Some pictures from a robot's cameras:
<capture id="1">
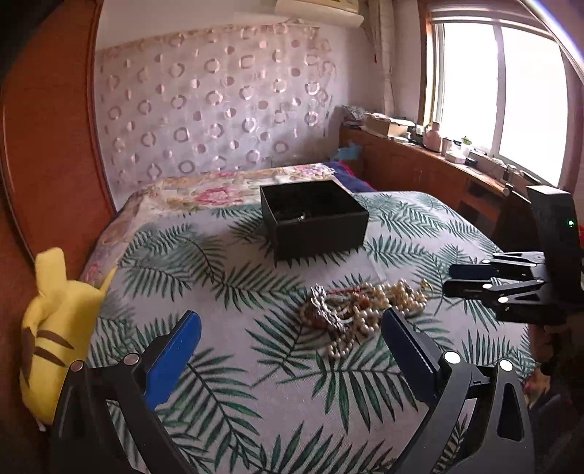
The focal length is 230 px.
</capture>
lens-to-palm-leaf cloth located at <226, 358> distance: 18.1 centimeters
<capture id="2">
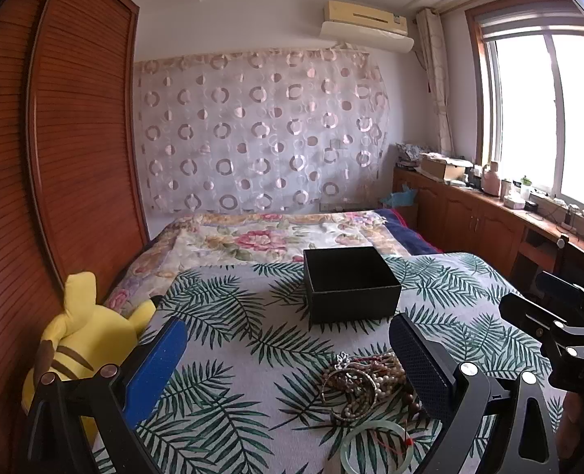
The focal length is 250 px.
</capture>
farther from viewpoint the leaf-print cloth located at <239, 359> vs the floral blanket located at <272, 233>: the floral blanket
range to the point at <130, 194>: 110.3 centimeters
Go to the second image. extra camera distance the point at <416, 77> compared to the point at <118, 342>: 146.5 centimeters
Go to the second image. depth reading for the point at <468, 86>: 144.0 centimeters
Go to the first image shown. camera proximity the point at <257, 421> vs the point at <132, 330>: the point at <257, 421>
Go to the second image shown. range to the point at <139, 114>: 174.2 centimeters
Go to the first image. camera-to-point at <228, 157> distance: 195.7 centimeters
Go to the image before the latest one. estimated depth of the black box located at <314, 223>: 26.6 centimeters
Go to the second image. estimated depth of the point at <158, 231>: 217.6 centimeters
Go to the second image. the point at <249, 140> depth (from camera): 201.3 centimeters
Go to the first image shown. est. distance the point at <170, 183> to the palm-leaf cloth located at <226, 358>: 137.8 centimeters
